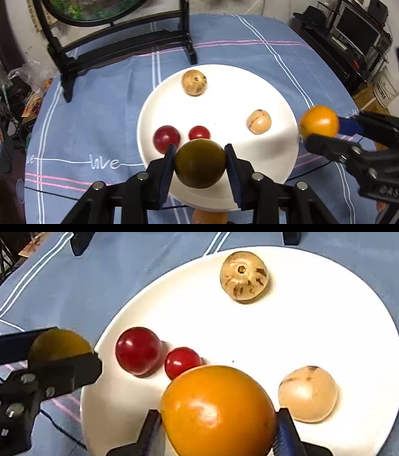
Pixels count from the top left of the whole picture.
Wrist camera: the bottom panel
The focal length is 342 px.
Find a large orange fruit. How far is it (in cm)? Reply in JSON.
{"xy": [217, 420], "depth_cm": 9.9}
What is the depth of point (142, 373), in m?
0.288
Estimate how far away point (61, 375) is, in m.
0.155
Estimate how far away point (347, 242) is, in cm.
33.7
